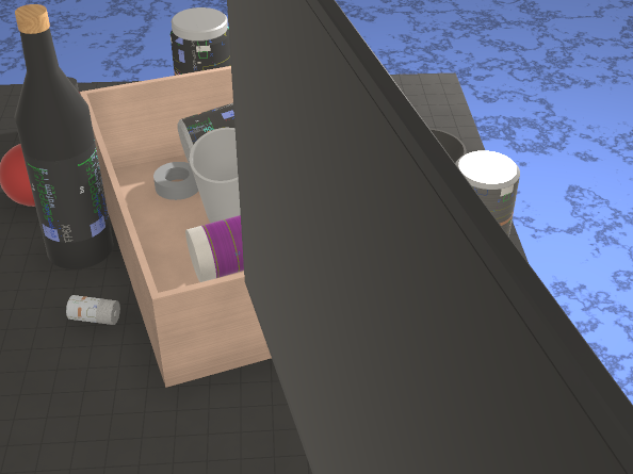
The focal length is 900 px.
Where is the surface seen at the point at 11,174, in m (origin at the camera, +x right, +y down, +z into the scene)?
(-0.365, -0.075, 1.083)

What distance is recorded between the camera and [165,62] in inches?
106.29

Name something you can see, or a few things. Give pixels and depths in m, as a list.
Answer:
- bottle [60,152]: 0.940 m
- battery [93,310]: 0.955 m

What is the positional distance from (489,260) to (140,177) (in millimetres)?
941

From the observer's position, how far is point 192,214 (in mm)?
1114

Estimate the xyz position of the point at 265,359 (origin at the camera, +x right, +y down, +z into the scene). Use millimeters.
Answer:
(-52, 126, 930)

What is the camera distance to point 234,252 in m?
0.88

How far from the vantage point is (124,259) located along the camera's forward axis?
104.4 centimetres

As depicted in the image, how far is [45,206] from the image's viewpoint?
0.99m

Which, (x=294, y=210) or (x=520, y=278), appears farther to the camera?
(x=294, y=210)

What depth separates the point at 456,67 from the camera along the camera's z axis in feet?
8.81

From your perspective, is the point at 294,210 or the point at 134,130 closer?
the point at 294,210

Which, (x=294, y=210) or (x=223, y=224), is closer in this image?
(x=294, y=210)

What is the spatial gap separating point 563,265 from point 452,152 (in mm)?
871

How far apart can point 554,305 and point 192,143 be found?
33.36 inches

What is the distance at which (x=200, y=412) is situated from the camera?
87.6cm

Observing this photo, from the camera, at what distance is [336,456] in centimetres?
56.7

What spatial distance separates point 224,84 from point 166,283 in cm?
30.1
